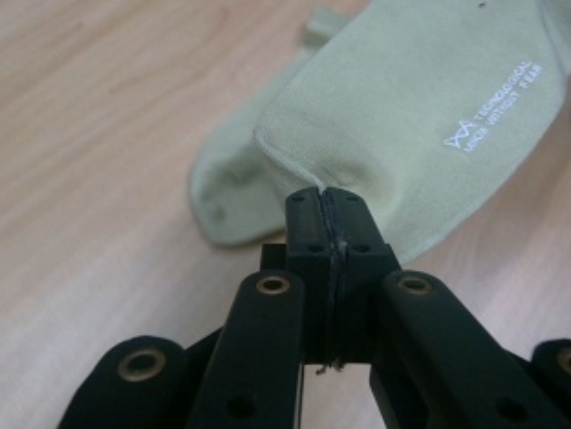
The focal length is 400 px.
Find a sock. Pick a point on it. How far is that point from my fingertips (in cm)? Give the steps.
Where the fingertips would meet: at (317, 235), depth: about 11.4 cm
Sock: at (409, 120), depth: about 13.2 cm
Forward = object depth - fingertip depth = 13.2 - 11.4 = 1.8 cm
Right of the fingertips: about 3.2 cm
Down from the fingertips: about -3.7 cm
Total distance = sqrt(forward^2 + right^2 + down^2) = sqrt(1.8^2 + 3.2^2 + (-3.7)^2) = 5.2 cm
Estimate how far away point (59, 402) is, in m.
0.17
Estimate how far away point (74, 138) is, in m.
0.22
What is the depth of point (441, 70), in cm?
14.3
